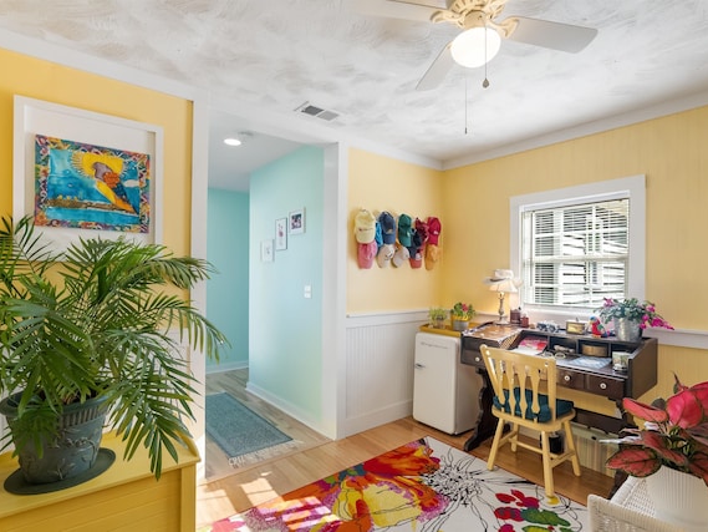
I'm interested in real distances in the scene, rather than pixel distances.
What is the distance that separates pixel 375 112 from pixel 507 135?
116 cm

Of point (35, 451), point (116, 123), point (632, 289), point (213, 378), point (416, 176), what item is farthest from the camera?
point (213, 378)

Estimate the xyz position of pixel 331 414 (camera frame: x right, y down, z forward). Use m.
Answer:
(-0.18, 1.21, 3.07)

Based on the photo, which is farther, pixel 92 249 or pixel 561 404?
pixel 561 404

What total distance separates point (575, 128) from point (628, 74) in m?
0.77

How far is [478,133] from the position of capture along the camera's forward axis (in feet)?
9.96

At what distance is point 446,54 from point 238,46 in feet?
3.50

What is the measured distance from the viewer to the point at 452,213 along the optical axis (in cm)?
376

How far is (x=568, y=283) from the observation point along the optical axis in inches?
116

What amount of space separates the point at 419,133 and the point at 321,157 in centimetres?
86

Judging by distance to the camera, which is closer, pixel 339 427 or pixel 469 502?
pixel 469 502

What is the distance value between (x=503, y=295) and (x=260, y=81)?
8.23ft

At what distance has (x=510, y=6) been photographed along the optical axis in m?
1.61

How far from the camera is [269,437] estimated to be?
308 cm

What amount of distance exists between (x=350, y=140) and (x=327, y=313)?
1.45 metres

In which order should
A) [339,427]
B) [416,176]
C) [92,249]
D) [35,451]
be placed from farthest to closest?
1. [416,176]
2. [339,427]
3. [92,249]
4. [35,451]

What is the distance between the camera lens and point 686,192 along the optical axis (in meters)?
2.33

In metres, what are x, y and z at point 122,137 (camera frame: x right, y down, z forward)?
(-1.28, -0.71, 2.11)

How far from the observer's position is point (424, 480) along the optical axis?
244cm

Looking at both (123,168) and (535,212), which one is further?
(535,212)

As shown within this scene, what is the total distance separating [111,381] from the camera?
1284 mm

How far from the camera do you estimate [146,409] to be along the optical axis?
115 centimetres

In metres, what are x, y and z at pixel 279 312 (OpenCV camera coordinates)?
(-0.76, 0.47, 3.87)
